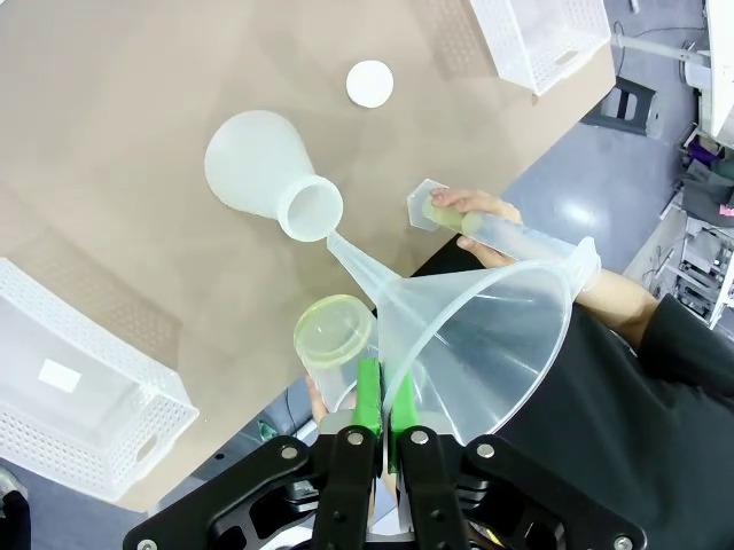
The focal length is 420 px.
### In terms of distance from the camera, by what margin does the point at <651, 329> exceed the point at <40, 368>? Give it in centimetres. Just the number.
10.5

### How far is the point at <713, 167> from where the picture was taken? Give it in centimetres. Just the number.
255.8

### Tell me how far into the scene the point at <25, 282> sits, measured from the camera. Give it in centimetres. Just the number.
31.5

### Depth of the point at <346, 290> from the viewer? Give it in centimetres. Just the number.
55.5

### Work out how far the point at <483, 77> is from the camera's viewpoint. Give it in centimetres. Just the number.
50.1

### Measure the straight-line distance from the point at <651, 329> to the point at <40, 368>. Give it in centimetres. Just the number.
78.2

